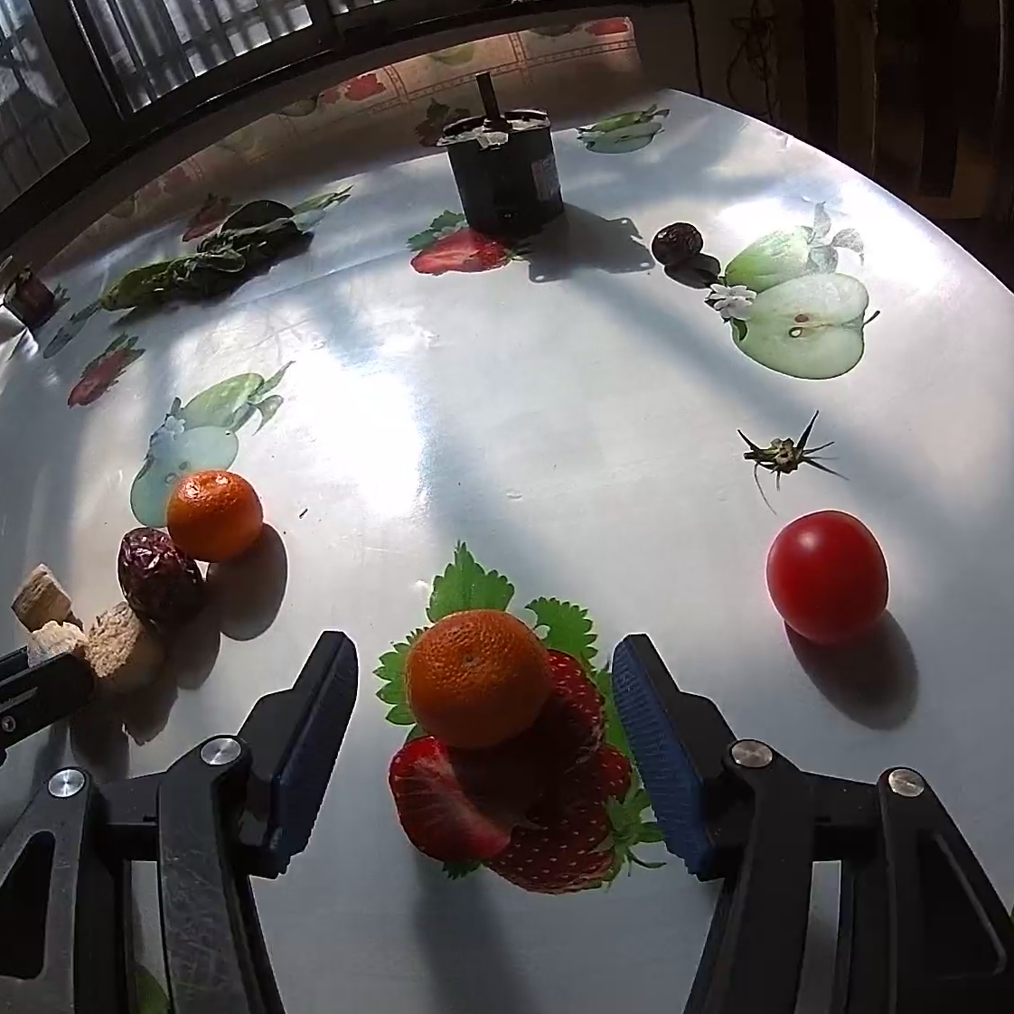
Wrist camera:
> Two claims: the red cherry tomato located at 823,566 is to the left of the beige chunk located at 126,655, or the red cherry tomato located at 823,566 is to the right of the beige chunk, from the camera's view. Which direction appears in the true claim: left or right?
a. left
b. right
b. right
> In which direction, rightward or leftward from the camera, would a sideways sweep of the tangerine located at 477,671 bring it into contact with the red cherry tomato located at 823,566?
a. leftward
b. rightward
b. rightward
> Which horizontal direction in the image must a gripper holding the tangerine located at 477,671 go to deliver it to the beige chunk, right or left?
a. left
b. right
a. left
